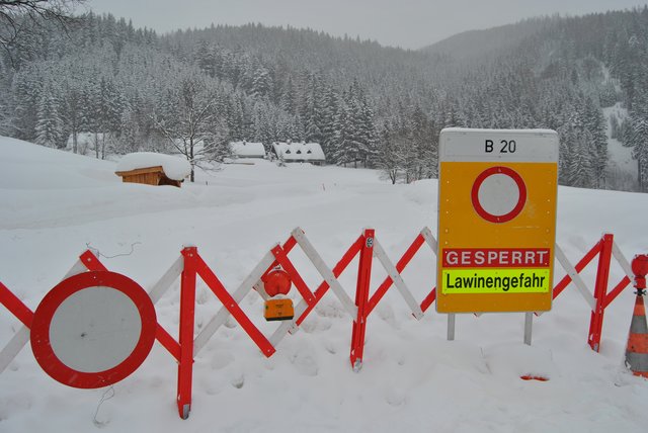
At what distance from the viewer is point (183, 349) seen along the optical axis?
10.2 ft

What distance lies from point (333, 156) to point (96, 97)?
153ft

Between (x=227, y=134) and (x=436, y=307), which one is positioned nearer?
(x=436, y=307)

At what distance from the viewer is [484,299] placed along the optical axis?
3969 millimetres

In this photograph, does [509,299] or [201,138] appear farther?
[201,138]

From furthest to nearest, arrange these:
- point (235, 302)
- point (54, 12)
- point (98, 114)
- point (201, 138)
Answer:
point (98, 114)
point (201, 138)
point (54, 12)
point (235, 302)

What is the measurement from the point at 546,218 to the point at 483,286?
87 cm

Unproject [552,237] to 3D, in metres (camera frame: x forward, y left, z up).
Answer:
(3.96, -2.15, -0.20)

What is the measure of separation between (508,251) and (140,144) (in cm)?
6922

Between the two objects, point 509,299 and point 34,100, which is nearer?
point 509,299

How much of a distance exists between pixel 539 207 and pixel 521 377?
5.13 ft

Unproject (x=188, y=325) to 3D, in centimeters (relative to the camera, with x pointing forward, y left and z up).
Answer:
(312, 100, -81)

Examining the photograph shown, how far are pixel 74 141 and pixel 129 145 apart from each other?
8033 millimetres

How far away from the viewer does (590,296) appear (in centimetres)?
445

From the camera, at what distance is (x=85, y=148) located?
2484 inches

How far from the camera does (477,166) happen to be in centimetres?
389

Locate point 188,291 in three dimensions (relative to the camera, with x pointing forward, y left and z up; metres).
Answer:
(3.09, 1.00, -0.56)

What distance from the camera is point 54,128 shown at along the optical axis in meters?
65.2

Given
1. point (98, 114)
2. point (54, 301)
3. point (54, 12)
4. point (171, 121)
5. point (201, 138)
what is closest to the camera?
point (54, 301)

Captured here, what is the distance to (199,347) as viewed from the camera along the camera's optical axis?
10.8 ft

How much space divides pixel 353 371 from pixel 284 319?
0.83 meters

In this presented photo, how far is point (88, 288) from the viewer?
2.76 metres

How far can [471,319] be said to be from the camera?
501cm
